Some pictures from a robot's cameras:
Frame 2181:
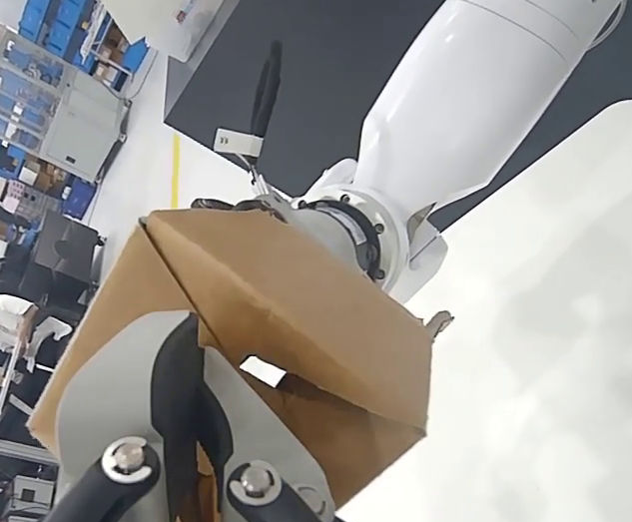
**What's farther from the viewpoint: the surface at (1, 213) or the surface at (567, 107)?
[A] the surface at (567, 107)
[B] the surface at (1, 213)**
[B] the surface at (1, 213)

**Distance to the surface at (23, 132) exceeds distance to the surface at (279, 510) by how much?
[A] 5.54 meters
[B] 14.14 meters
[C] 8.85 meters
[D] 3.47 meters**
[A] 5.54 meters

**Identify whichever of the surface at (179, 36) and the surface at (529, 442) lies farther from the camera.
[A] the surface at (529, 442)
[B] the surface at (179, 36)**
[B] the surface at (179, 36)

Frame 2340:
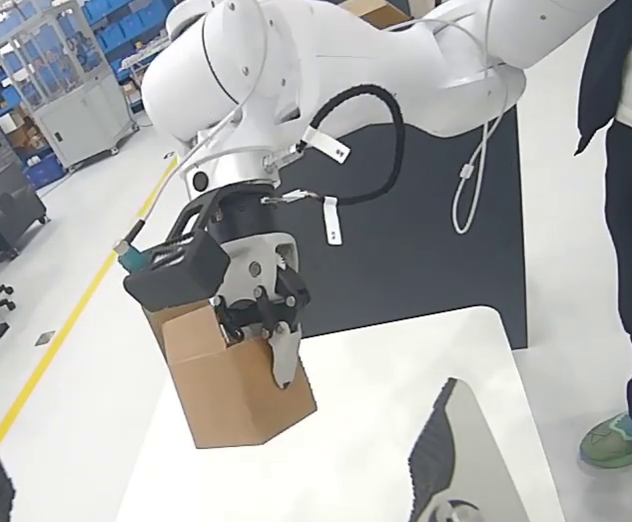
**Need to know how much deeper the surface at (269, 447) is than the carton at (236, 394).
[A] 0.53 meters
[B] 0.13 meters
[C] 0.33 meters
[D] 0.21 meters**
[C] 0.33 meters

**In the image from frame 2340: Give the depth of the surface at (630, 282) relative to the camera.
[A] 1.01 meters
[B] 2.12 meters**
[A] 1.01 meters

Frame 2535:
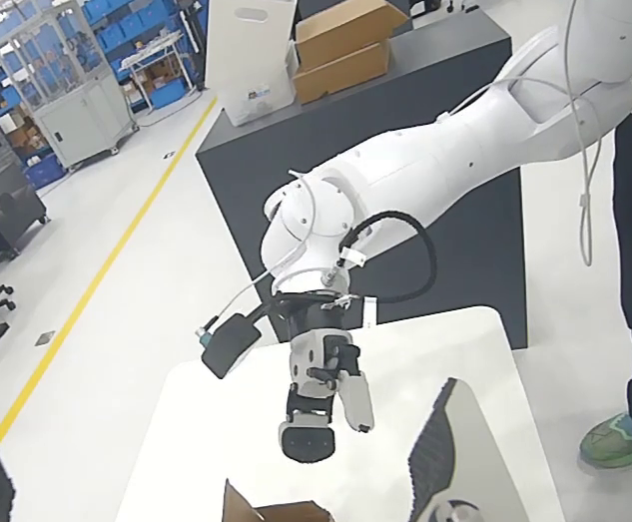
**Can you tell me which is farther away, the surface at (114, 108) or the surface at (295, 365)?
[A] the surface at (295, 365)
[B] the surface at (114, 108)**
[B] the surface at (114, 108)

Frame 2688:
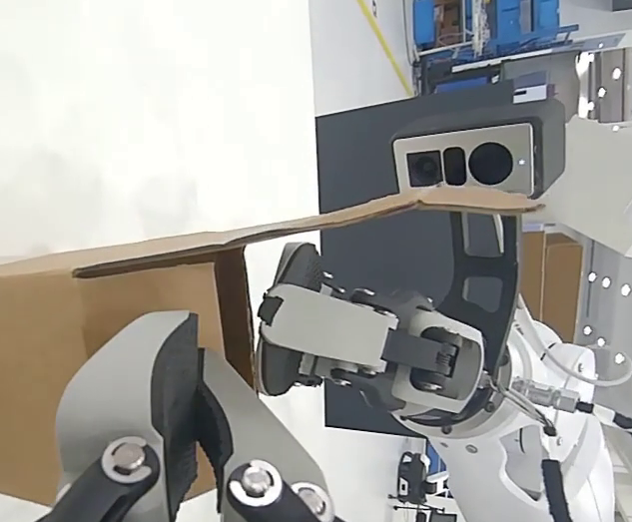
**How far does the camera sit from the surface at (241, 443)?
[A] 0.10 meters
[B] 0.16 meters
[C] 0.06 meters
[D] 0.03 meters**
[A] 0.10 meters

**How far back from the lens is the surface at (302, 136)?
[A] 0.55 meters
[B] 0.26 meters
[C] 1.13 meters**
[A] 0.55 meters

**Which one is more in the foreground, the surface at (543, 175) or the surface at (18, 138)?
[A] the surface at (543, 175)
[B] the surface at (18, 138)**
[B] the surface at (18, 138)

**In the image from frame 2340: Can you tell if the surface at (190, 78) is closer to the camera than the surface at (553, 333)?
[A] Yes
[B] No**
[A] Yes

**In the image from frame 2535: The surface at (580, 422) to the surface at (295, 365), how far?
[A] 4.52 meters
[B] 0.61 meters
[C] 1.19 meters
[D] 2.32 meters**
[C] 1.19 meters

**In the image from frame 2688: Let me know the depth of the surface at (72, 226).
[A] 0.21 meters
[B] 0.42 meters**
[A] 0.21 meters

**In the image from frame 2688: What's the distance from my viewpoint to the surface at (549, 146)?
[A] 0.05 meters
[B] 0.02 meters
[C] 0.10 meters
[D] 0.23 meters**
[D] 0.23 meters

